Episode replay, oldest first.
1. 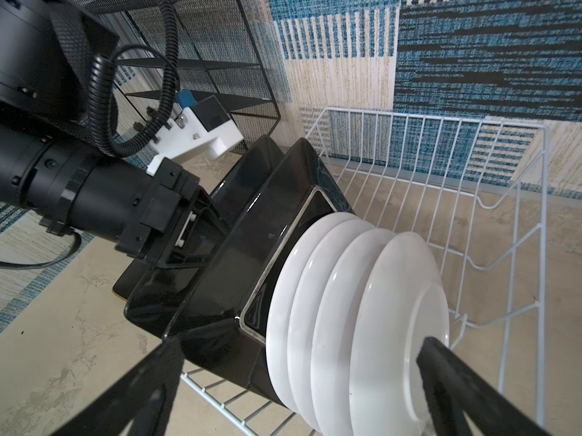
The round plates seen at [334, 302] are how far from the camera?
19.2cm

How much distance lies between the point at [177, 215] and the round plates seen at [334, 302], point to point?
13.3cm

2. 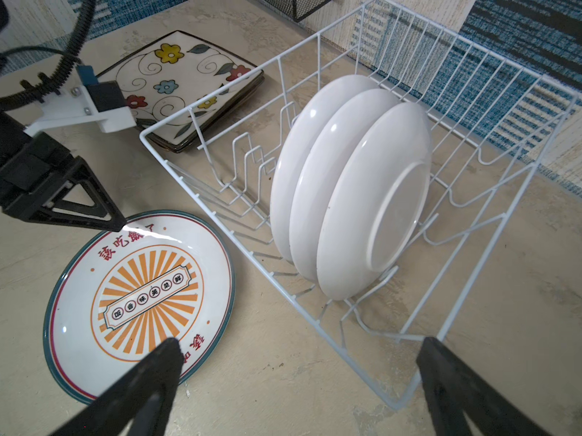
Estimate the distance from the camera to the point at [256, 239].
33.2cm

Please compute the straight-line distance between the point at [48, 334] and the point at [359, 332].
33.1cm

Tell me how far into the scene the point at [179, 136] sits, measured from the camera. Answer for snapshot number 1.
21.4cm

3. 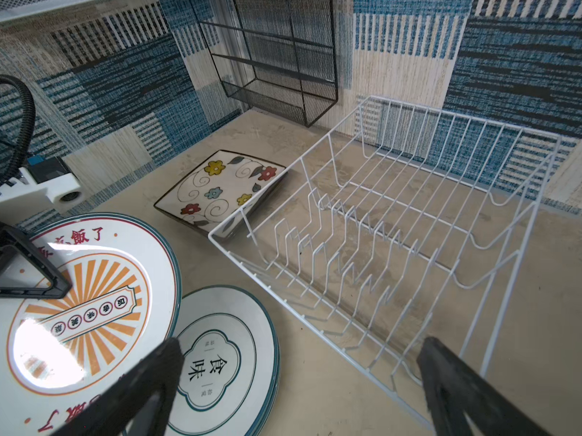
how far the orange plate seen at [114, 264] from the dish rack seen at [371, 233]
37.9cm

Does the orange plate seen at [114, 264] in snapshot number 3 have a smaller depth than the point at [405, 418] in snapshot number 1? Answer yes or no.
No

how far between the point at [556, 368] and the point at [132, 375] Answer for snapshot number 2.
42.8cm

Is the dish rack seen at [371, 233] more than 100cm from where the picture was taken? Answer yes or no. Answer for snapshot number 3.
No

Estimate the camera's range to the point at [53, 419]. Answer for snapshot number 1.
38.6cm

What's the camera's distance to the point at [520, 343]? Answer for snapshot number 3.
30.3cm

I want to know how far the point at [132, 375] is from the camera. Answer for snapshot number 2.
7.7cm

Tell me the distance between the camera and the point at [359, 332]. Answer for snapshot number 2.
29.2cm

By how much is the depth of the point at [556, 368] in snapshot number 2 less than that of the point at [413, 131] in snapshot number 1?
16.4cm

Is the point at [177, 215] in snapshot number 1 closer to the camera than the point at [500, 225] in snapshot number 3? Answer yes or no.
Yes

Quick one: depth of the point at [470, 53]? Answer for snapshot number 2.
40.2cm

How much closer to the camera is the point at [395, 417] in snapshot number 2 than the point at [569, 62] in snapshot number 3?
7.5cm

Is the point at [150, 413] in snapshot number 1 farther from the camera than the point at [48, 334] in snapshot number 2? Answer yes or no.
No

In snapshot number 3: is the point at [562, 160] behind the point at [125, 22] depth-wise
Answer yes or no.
No

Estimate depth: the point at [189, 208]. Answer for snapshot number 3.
51.8cm

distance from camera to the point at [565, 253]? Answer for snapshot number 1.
32.4cm

